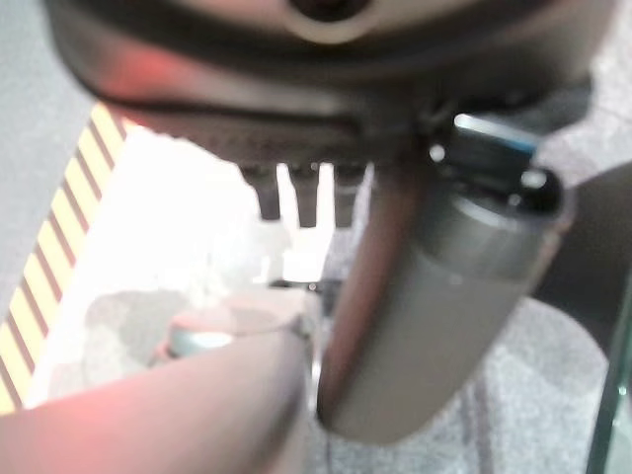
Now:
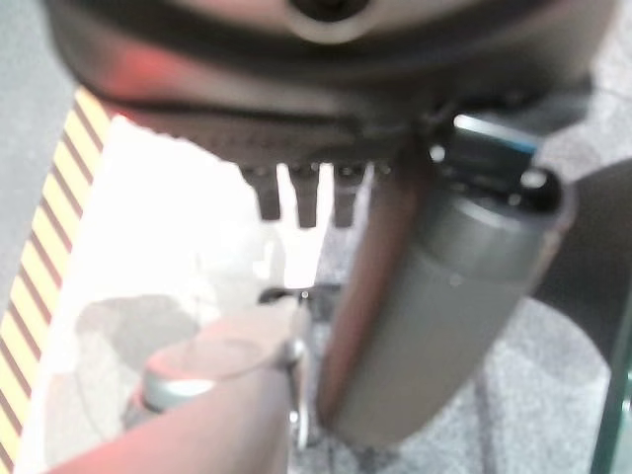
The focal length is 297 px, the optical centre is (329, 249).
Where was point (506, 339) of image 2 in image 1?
[506, 343]
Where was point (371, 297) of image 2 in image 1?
on the gripper
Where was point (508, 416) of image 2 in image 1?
[506, 421]
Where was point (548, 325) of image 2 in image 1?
[549, 333]
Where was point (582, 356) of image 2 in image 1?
[581, 367]
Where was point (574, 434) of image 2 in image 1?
[571, 444]
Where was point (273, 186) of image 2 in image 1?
on the gripper
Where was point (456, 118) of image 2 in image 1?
on the gripper
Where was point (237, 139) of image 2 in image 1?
on the gripper
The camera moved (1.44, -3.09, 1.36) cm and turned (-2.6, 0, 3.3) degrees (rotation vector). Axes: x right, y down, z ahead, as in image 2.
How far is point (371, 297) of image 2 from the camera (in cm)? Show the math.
In image 1: it moves with the camera, so can't triangulate
Depth by eye ≈ 6.0 cm
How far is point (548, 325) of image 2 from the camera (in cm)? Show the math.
In image 1: (549, 333)
Lens distortion: small
Without the rotation = (549, 333) rotated by (2.6, 0, -3.3) degrees = (551, 306)
Shift in y = 306 - 325 = -19 px
Pixels from centre = 306 - 249 = 57 px
Depth = (focal length * move down - pixels from centre * move ahead) / shift = (297 * (-3.09) - 57 * 1.36) / (-19) = (-917.73 - 77.52) / (-19) = -995.25 / (-19) = 52.4 cm
